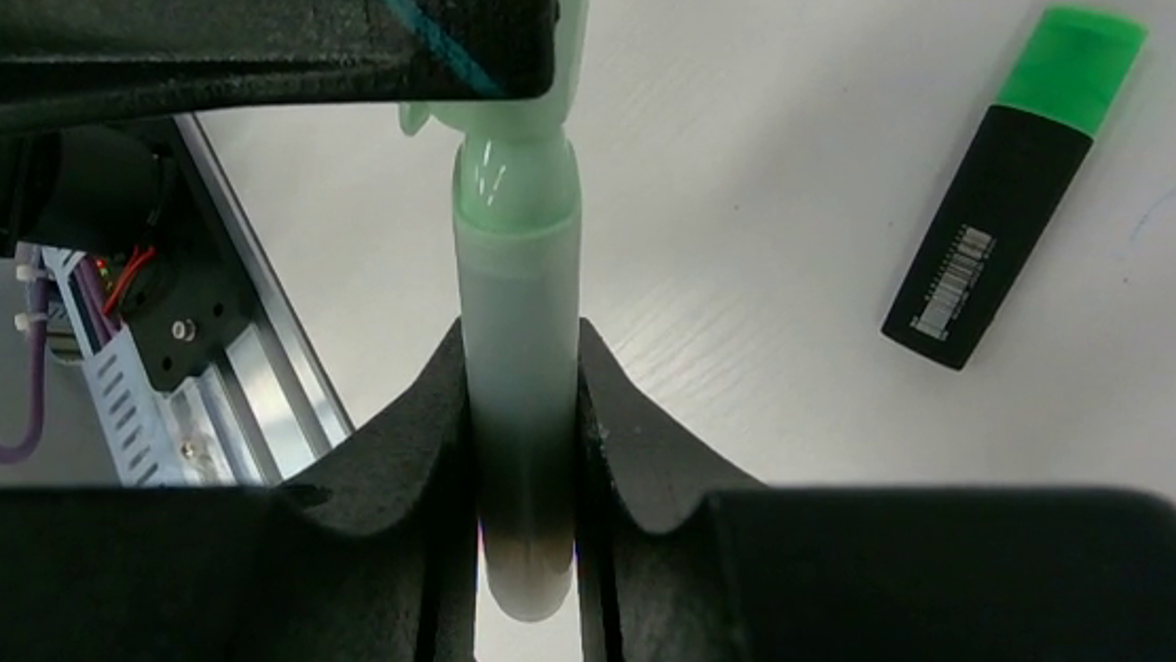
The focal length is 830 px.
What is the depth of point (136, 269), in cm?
39.5
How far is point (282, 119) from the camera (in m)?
0.391
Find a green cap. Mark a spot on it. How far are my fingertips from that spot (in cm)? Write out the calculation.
Where the fingertips would meet: pixel (525, 340), depth ~ 14.9 cm
Green cap: pixel (1069, 75), depth ~ 22.3 cm
Forward = object depth - fingertip depth = 22.3 - 14.9 = 7.4 cm
Right of the fingertips ~ 14.7 cm
Down from the fingertips ~ -6.2 cm
Straight-line distance = sqrt(forward**2 + right**2 + down**2) = sqrt(7.4**2 + 14.7**2 + (-6.2)**2) = 17.6 cm
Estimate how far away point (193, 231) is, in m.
0.386
